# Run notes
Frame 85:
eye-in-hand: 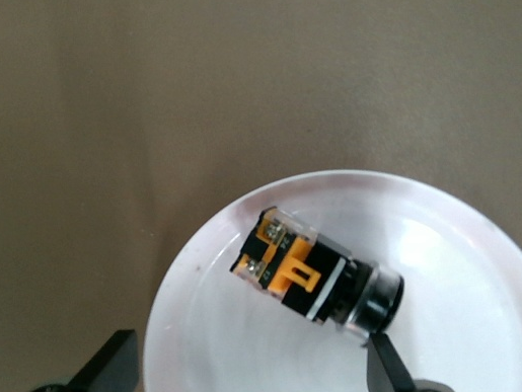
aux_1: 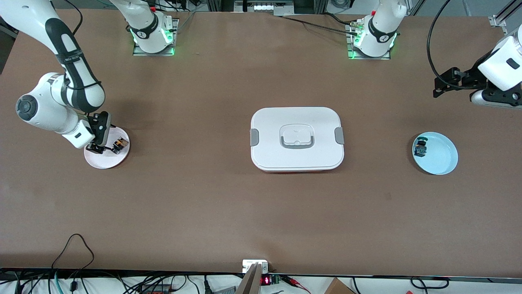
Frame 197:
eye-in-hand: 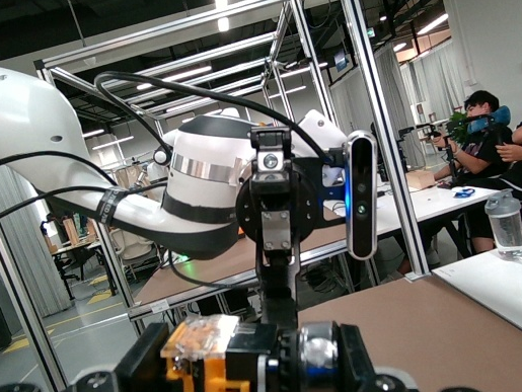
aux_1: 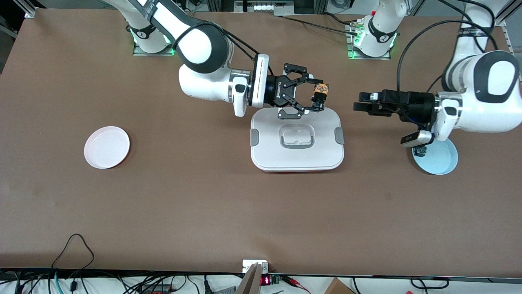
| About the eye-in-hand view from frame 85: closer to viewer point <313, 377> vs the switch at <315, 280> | the switch at <315, 280> |
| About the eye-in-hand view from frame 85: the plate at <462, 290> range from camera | 6.6 in |
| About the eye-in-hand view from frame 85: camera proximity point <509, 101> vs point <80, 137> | point <509, 101> |
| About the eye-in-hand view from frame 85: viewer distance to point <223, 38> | 7.6 in |
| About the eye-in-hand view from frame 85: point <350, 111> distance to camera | 7.2 in |
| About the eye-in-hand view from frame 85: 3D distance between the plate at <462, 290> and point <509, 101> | 3.4 in |
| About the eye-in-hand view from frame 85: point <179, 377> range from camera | 7.6 in |
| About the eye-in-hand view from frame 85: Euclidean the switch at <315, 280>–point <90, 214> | 5.0 in |
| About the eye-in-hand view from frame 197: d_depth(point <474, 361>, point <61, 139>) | 11.7 in |
